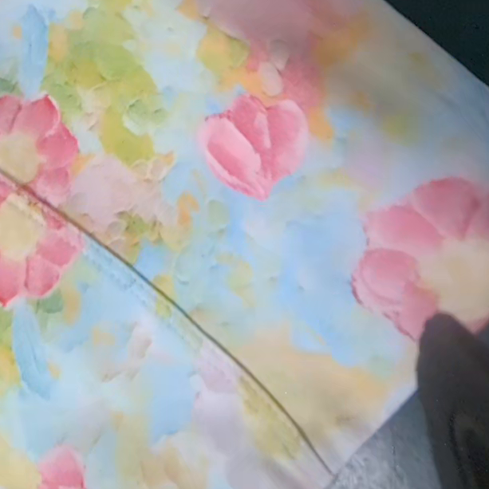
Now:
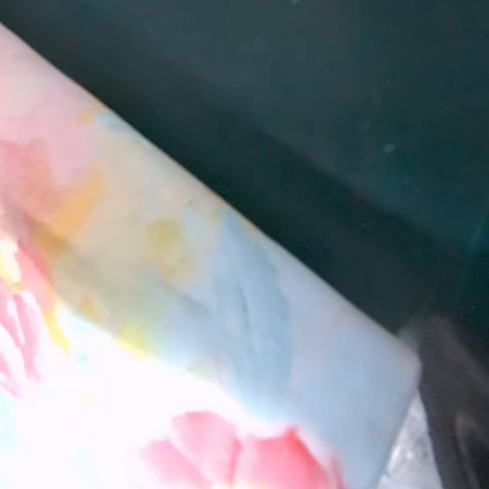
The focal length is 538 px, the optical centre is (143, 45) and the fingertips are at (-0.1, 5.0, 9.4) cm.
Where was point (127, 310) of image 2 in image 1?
[394, 102]
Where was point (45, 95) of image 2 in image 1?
out of view
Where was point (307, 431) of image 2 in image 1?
out of view
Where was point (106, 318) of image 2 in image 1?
[374, 108]
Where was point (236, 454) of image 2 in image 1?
[473, 211]
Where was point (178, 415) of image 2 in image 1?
[423, 184]
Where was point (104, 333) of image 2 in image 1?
[368, 121]
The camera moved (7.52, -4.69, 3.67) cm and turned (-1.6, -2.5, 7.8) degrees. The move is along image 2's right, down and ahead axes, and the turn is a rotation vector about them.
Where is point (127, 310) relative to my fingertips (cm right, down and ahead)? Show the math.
In image 1: (394, 102)
Lens distortion: small
With the camera's turn undone = (394, 102) rotated by (1.6, 2.5, -7.8) degrees = (427, 51)
Parallax in x = 427 - 127 = 300 px
Pixels from centre = 427 - 143 = 284 px
Depth = (focal length * move right - pixels from centre * move ahead) / parallax = (538 * 7.52 - 284 * 3.67) / 300 = (4045.76 - 1042.28) / 300 = 3003.48 / 300 = 10.0 cm
Right of the camera ~ -0.3 cm
Down from the camera ~ 4.6 cm
From the fingertips = (right, down, depth) - fingertips = (-0.3, 4.6, 10.0) - (-0.1, 5.0, 9.4) = (-0.2, -0.4, 0.6) cm
Is that point where the fingertips would close? maybe
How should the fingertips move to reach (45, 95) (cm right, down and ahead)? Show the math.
In image 1: out of view, so can't triangulate
Depth by eye ~ 11.4 cm
Right of the camera = (x - centre x) * depth / focal length = (45 - 143) * 11.4 / 538 = -2.1 cm
Down from the camera = (y - centre y) * depth / focal length = (95 - 45) * 11.4 / 538 = 1.1 cm
From the fingertips = (right, down, depth) - fingertips = (-2.1, 1.1, 11.4) - (-0.1, 5.0, 9.4) = (-2.0, -3.9, 2.0) cm
Is that point where the fingertips would close? no
